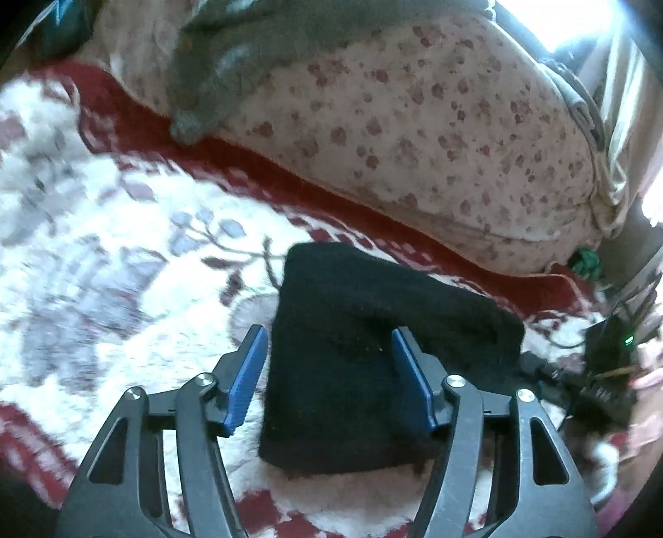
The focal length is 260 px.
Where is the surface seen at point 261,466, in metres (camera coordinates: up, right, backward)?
(-0.114, -0.039, -0.114)

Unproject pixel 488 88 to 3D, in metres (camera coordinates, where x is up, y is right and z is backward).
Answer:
(0.364, 0.319, -0.332)

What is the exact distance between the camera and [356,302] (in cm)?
14.9

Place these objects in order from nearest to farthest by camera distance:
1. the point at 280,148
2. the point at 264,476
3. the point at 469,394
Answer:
the point at 469,394 → the point at 264,476 → the point at 280,148

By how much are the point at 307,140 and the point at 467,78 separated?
1.130 feet

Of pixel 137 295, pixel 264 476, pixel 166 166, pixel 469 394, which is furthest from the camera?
pixel 166 166

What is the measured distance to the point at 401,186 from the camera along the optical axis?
0.394 m

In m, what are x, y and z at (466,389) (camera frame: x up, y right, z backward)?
(-0.040, 0.047, -0.071)

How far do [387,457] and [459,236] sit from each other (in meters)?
0.436

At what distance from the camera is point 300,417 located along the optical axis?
10.6 cm

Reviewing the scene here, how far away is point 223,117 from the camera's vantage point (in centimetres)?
31.1

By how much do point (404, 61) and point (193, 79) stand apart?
352 millimetres

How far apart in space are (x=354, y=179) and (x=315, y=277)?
27.5cm

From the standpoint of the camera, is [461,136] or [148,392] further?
[461,136]

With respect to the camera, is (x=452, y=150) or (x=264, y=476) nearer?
(x=264, y=476)

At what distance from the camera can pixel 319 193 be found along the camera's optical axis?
0.371 meters

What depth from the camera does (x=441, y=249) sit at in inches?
16.77

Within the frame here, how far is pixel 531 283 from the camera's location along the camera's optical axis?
473 mm

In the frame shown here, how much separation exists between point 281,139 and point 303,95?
83 mm

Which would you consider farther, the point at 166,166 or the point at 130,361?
the point at 166,166

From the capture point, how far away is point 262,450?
10.4cm

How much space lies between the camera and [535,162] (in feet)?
1.345

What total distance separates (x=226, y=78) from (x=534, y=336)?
0.711 m
